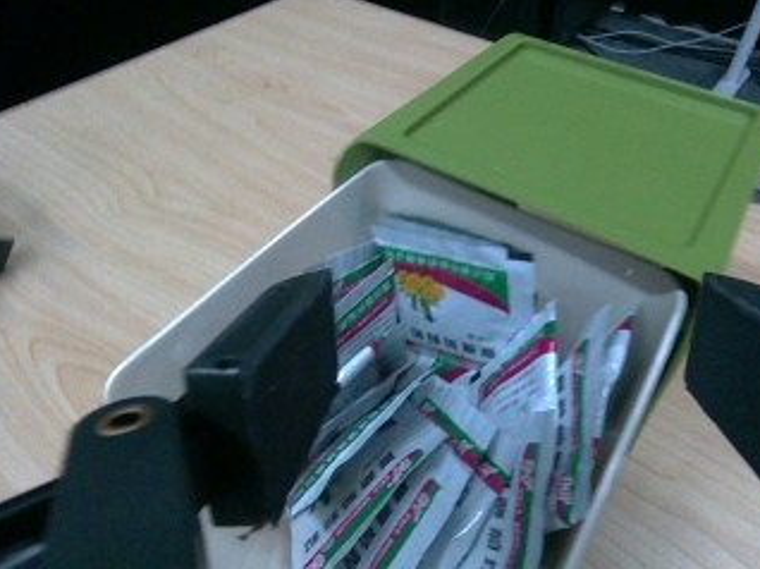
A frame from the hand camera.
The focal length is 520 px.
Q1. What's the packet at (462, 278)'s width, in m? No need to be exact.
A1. 0.06

